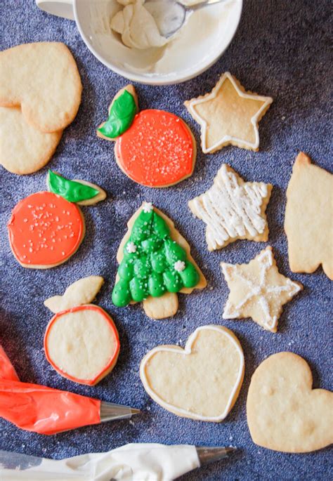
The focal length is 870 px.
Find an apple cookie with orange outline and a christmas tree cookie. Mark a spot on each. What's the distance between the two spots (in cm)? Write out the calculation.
Apple cookie with orange outline: pixel (81, 334), depth ≈ 71.7 cm
Christmas tree cookie: pixel (154, 264), depth ≈ 70.5 cm
Offset in the image plane ≈ 8.4 cm
Depth offset = 71.7 − 70.5 = 1.2 cm
Distance = √(offset in the image plane² + depth offset²) = √(8.4² + 1.2²) = 8.5 cm
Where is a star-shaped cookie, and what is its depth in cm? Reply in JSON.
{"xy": [228, 115], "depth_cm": 69.6}
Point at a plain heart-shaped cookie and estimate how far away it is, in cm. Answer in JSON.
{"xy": [196, 374], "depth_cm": 70.8}
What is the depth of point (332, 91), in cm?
69.5
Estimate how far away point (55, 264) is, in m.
0.719
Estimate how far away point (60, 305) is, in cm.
72.2
